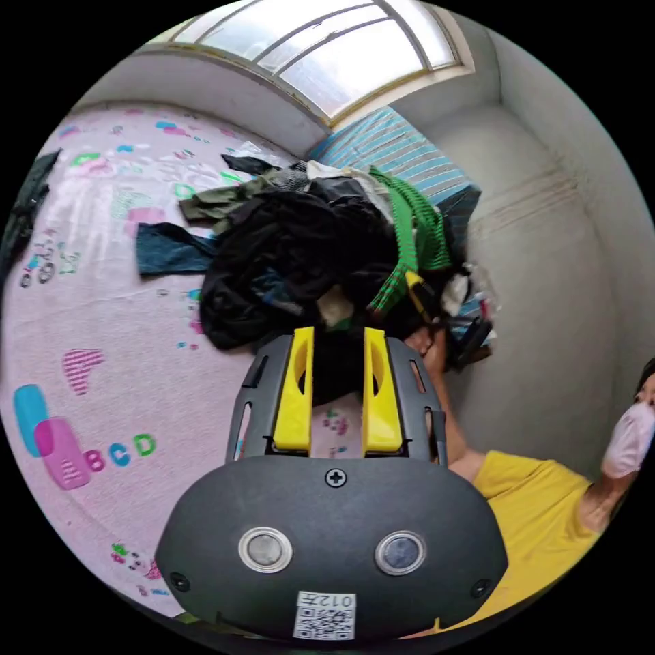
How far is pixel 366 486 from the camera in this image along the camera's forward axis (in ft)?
0.144

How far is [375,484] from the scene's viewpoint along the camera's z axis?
0.044 m

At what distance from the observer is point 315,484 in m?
0.045
